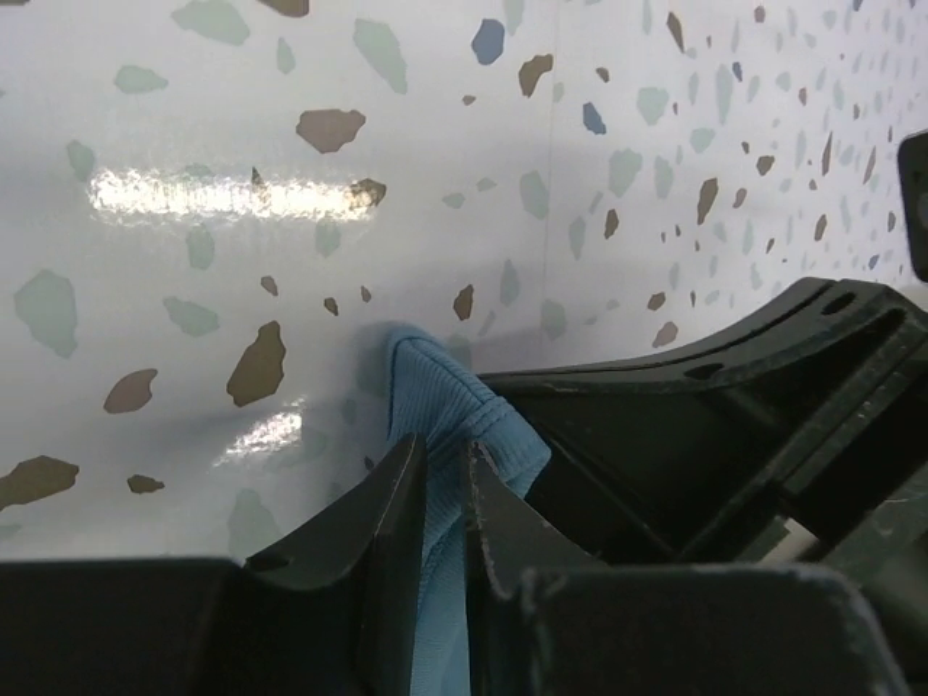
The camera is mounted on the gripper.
1. how much further does the gripper need to advance to be level with the ribbed cloth at x=440, y=399
A. 0.5 in B. 1.0 in
A
